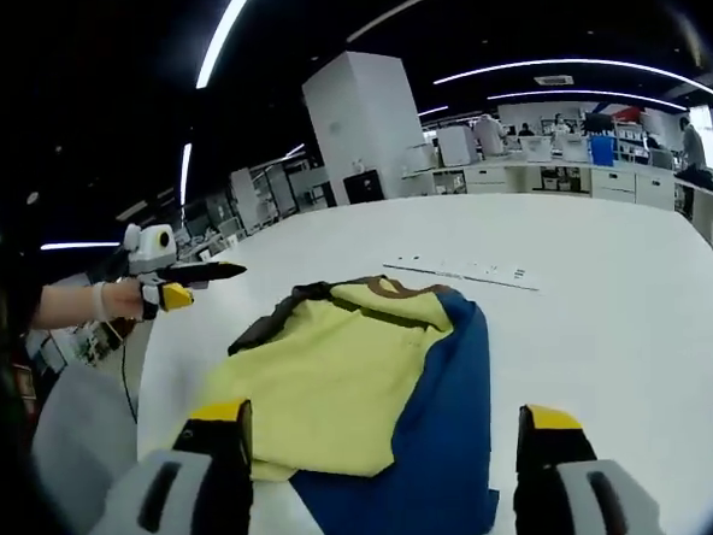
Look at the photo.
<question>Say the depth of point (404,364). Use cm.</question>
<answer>23.2cm.</answer>
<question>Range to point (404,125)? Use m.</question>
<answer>2.886m.</answer>
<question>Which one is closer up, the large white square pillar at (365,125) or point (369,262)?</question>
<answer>Point (369,262).</answer>
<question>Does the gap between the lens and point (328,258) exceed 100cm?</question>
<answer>No.</answer>
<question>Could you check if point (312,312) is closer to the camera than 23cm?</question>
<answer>No.</answer>
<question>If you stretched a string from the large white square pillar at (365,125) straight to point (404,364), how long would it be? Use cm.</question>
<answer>296.9cm.</answer>
